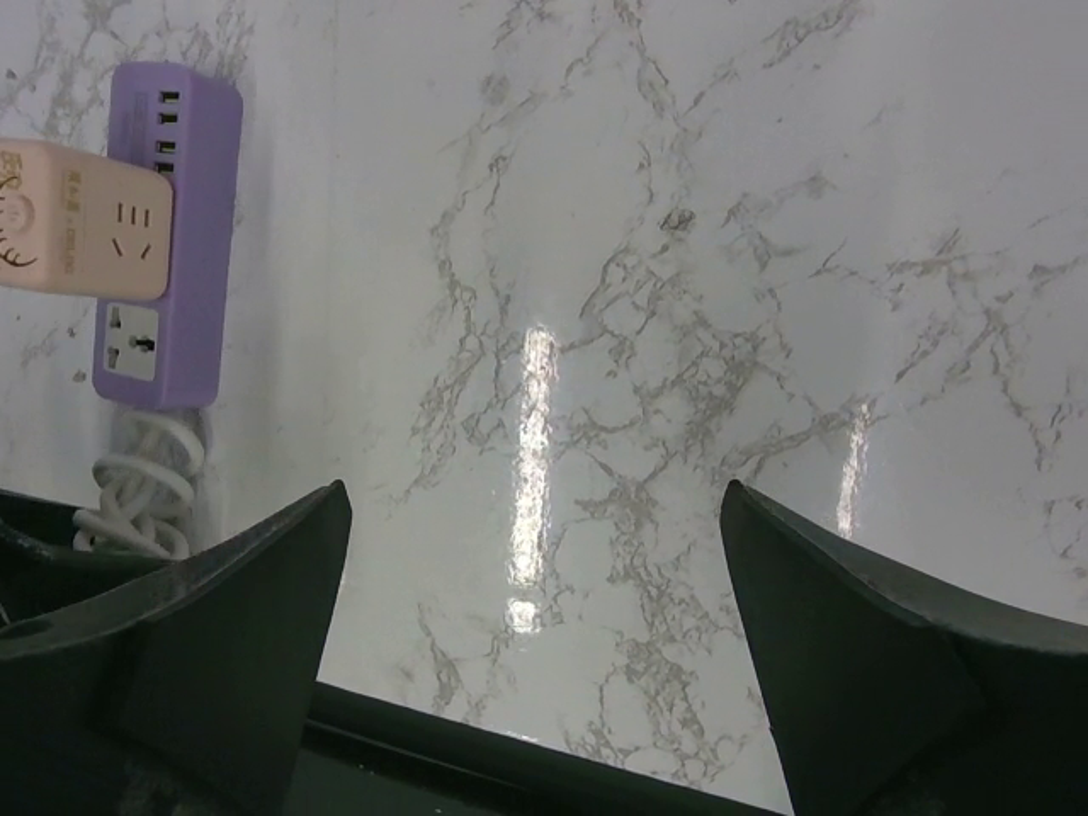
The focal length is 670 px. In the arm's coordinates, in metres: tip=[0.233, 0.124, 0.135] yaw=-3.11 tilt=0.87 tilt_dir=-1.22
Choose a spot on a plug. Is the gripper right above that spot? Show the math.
Plug: at (85, 213)
Going straight down, the gripper lands at: (644, 445)
Gap right in the picture ≈ -0.204 m
Gap up in the picture ≈ 0.093 m
Picture right, in the arm's axes = (cos(yaw), sin(yaw)) = (cos(-3.11), sin(-3.11)) = (-1.000, -0.032)
Picture up, in the arm's axes = (-sin(yaw), cos(yaw)) = (0.032, -1.000)
Move = gap right × picture right + gap up × picture up = -0.204 × (-1.000, -0.032) + 0.093 × (0.032, -1.000) = (0.207, -0.086) m
Target = tip + move = (0.233, 0.124) + (0.207, -0.086) = (0.440, 0.038) m
Length of the move = √(0.207² + (-0.086)²) = 0.224 m
Lined up (within 0.02 m)? 0.224 ≥ 0.02, so no
